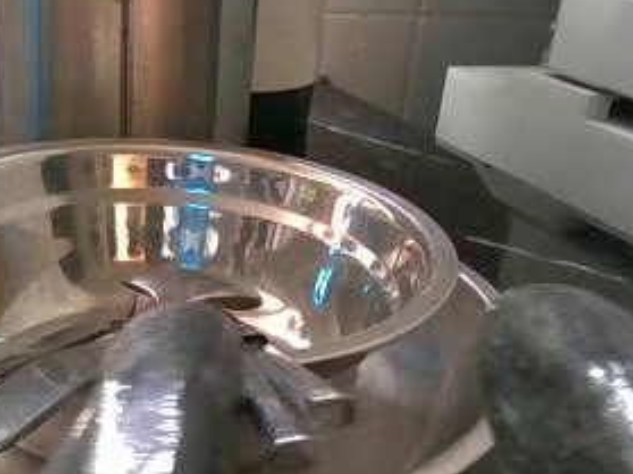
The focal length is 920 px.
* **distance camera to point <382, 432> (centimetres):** 19.6
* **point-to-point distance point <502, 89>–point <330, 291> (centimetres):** 32.0
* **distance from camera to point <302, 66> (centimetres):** 46.7
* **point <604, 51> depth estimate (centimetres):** 47.5
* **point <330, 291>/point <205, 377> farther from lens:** point <330, 291>
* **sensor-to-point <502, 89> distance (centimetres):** 52.9
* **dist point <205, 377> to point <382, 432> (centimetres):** 12.7
